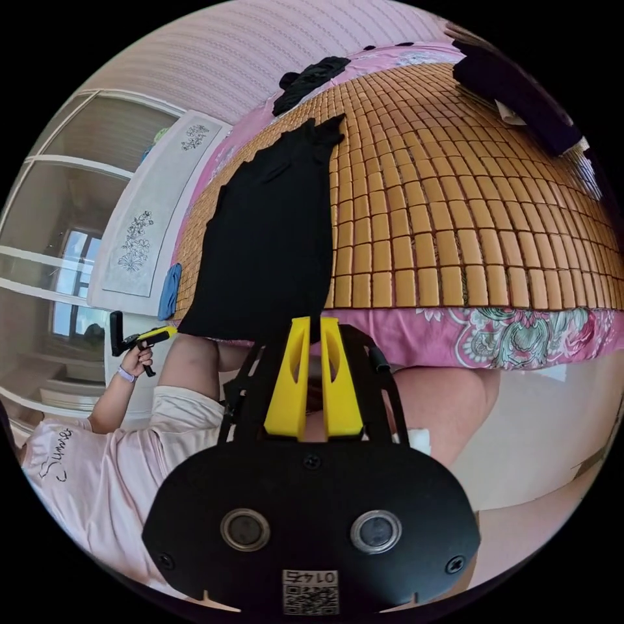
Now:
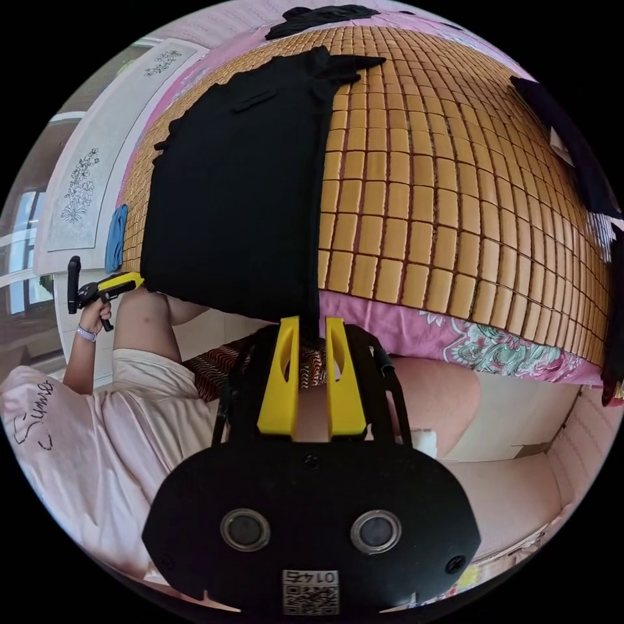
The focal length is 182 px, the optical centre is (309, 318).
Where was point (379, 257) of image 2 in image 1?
[371, 272]
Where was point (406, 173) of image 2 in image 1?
[383, 204]
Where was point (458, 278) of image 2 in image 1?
[443, 271]
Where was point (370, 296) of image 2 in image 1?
[368, 305]
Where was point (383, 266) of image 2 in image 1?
[375, 279]
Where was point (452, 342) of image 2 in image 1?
[459, 336]
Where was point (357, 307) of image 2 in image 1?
[361, 318]
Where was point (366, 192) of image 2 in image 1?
[356, 229]
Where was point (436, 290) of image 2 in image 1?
[425, 287]
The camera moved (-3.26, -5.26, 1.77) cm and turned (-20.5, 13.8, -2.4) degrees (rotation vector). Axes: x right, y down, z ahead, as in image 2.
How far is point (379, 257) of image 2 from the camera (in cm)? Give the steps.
Match in image 1: (371, 272)
Lens distortion: small
Without the rotation = (371, 272) rotated by (20.5, -13.8, 2.4) degrees = (334, 199)
Shift in y = 199 − 257 = -58 px
Pixels from centre = 199 − 318 = -119 px
Depth = (focal length × move down − pixels from centre × move ahead) / shift = (182 × (-5.26) − (-119) × 1.77) / (-58) = (-957.32 − (-210.63)) / (-58) = -746.69 / (-58) = 12.9 cm
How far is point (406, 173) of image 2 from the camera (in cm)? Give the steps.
Match in image 1: (383, 204)
Lens distortion: too large to triangulate
Depth ≈ 11.6 cm
